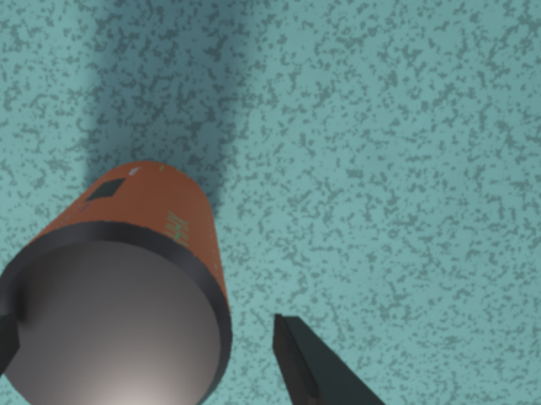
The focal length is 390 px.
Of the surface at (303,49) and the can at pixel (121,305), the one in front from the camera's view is the can at pixel (121,305).
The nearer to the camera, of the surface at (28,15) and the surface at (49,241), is the surface at (49,241).
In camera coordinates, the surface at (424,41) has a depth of 21.2 cm.
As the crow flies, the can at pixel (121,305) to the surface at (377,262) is 17.1 cm.
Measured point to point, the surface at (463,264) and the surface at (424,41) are 12.5 cm apart.
